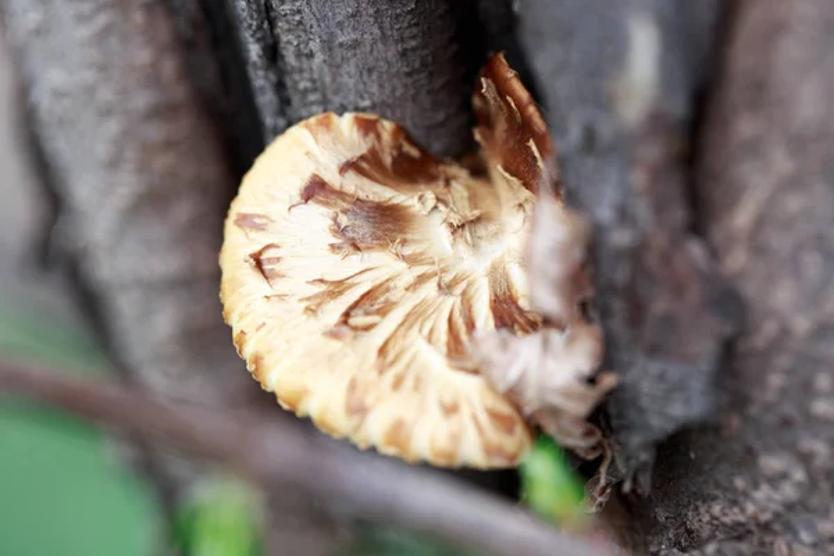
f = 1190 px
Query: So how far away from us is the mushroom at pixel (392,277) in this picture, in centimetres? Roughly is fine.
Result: 13 centimetres
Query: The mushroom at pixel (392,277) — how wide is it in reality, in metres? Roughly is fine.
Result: 0.05 metres
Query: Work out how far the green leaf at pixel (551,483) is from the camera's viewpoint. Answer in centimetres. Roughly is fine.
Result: 18 centimetres
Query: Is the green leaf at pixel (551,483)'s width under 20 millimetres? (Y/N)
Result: Y
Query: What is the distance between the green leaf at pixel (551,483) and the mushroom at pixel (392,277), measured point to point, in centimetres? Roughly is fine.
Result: 6 centimetres
